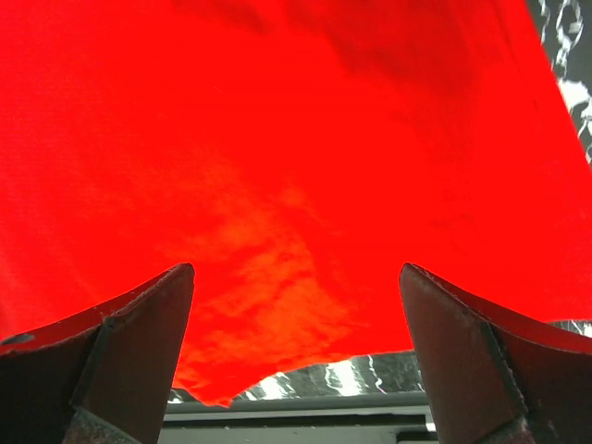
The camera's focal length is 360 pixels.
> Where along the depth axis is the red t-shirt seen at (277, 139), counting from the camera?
About 0.260m.
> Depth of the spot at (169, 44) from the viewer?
About 0.246m.
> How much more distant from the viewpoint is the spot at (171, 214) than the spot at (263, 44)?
About 0.070m.
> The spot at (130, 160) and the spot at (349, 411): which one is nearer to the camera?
The spot at (130, 160).
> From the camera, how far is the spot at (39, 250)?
About 0.358m.
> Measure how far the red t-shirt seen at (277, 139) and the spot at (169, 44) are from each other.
About 0.097m.
